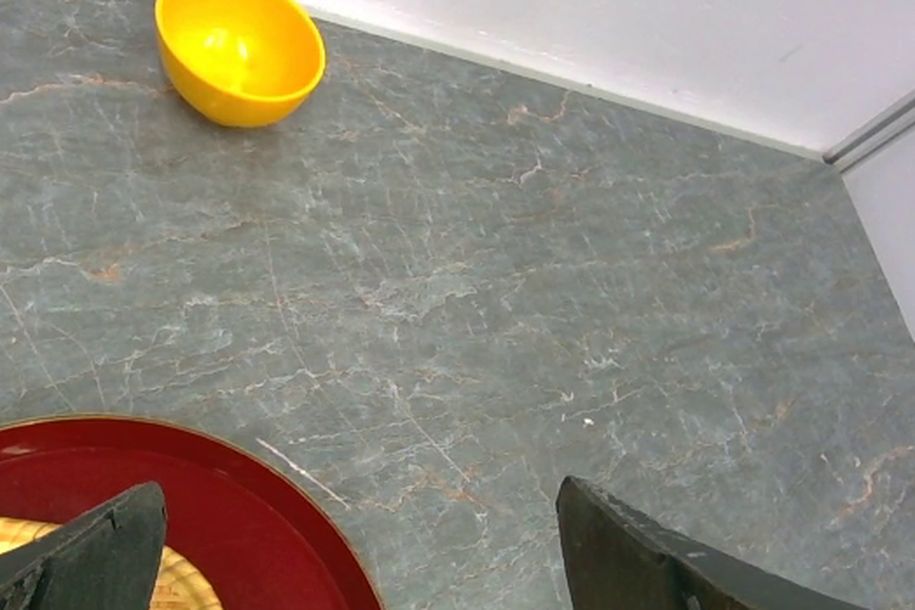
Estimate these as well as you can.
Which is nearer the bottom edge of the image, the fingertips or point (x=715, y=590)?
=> Point (x=715, y=590).
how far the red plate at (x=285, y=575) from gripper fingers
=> Roughly 0.245 m.
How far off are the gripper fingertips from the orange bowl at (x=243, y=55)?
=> Roughly 0.436 m.
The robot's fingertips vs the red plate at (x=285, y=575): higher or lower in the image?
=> Higher.
